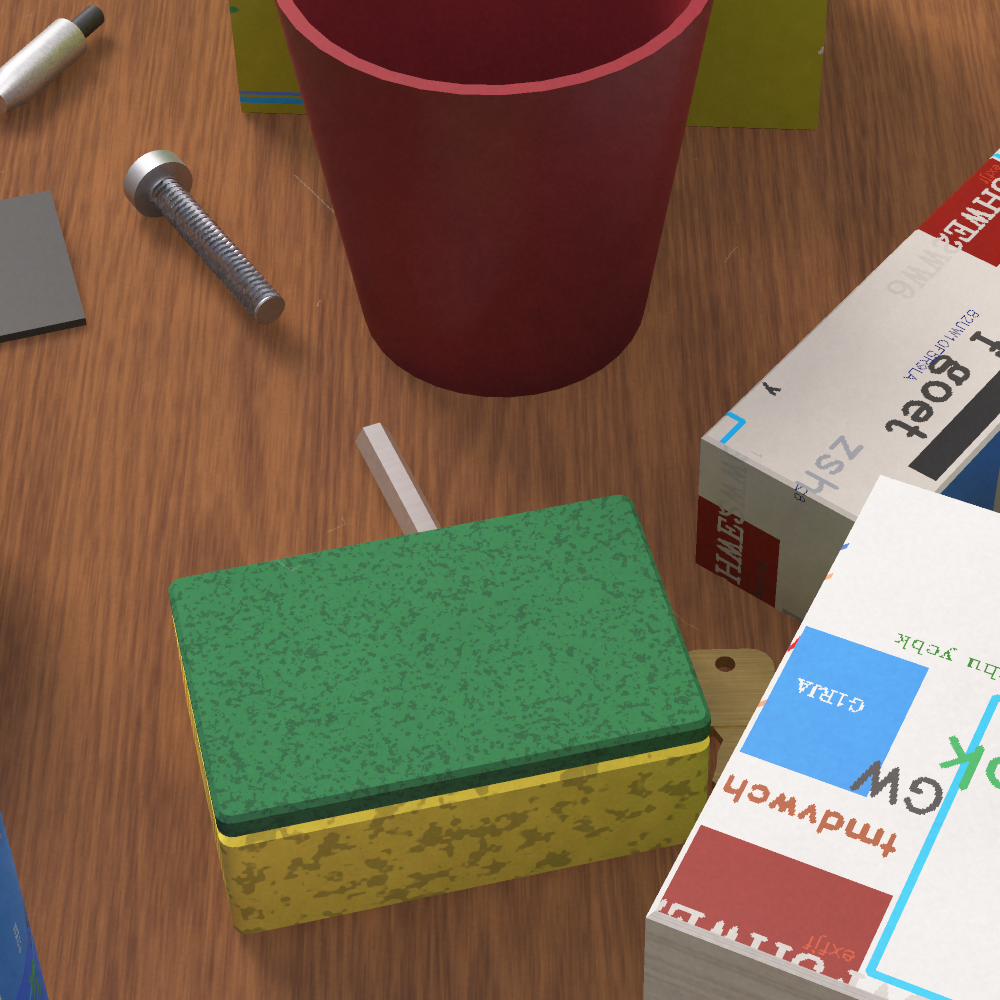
Q1. If you stretched a string from the sponge at (440, 711) straight to the bolt at (172, 200), how long would it be?
A: 709 mm B: 1393 mm C: 183 mm D: 360 mm
A1. C

Q2. If you stretched a string from the plug at (46, 58) straight to the point at (688, 591), how long would it be?
A: 54 mm B: 221 mm C: 138 mm D: 86 mm
A2. B

Q3. If you stretched a string from the point at (516, 934) straight to the point at (397, 241), how long would it be?
A: 99 mm B: 148 mm C: 221 mm D: 332 mm
A3. B

Q4. If you stretched a string from the point at (541, 821) straight to the point at (123, 711), how long would it be?
A: 94 mm B: 145 mm
A4. A

Q5. If you stretched a string from the point at (329, 715) straight to the point at (594, 344), how long would it be?
A: 134 mm B: 66 mm C: 271 mm D: 550 mm
A5. A

Q6. Quick sanity check: the bolt at (172, 200) more than 1200 mm out from the camera?
A: No B: Yes
A6. A

Q7. Next: the sponge at (440, 711) or the plug at (46, 58), which is closer to the camera?
A: the sponge B: the plug
A7. A

